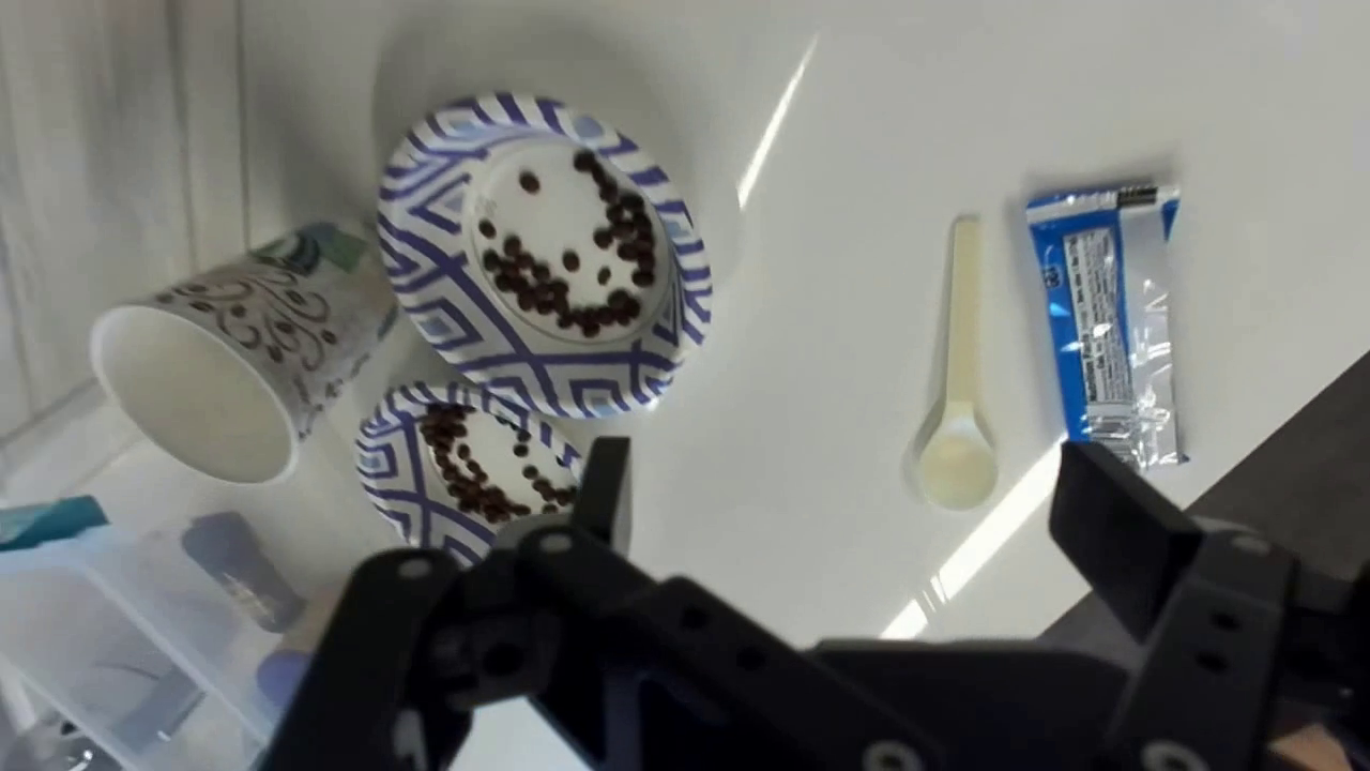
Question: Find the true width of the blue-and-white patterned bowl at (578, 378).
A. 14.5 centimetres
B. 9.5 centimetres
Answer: A

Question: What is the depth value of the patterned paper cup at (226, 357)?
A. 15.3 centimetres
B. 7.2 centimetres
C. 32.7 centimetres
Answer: C

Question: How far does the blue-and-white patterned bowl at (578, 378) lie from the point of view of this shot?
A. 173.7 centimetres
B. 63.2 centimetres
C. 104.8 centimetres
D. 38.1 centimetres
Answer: D

